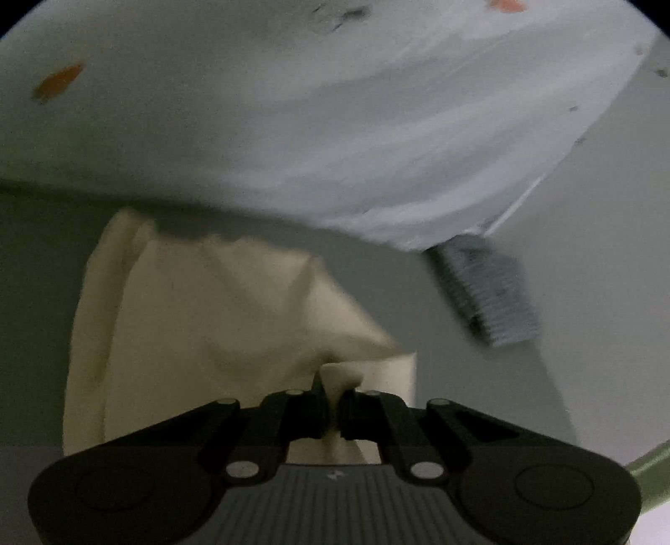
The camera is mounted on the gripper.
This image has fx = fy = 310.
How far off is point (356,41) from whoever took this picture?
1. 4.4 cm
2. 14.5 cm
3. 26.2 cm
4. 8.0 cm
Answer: 3. 26.2 cm
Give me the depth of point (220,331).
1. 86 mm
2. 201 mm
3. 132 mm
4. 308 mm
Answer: 4. 308 mm
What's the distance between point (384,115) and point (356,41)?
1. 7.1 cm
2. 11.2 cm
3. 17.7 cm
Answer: 2. 11.2 cm
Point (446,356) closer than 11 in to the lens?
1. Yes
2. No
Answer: 2. No
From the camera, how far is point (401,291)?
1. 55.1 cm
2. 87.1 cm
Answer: 1. 55.1 cm
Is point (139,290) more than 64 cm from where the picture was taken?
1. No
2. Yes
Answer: 1. No
